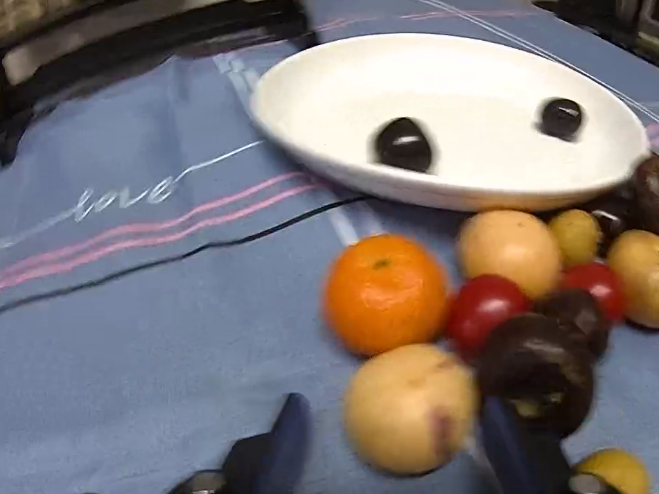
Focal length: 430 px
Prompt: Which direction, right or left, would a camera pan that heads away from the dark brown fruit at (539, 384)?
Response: Left

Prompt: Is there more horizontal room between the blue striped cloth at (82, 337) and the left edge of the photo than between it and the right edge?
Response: No

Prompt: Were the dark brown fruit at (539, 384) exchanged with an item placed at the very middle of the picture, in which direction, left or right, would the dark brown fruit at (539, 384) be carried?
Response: Left

